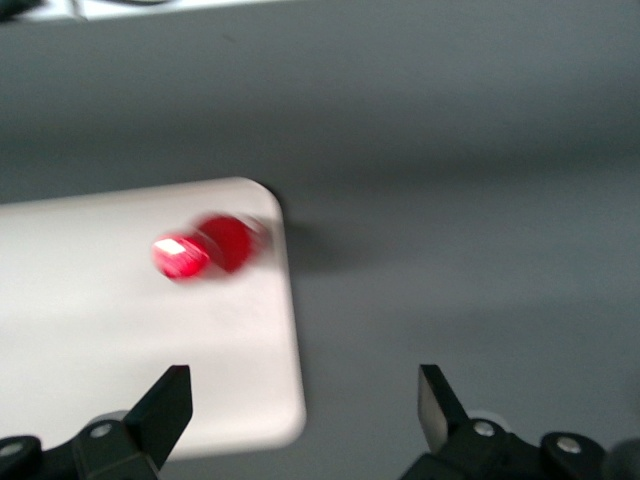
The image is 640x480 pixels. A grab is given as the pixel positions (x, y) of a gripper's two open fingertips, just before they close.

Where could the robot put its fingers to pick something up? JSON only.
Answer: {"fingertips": [[198, 197], [209, 303]]}

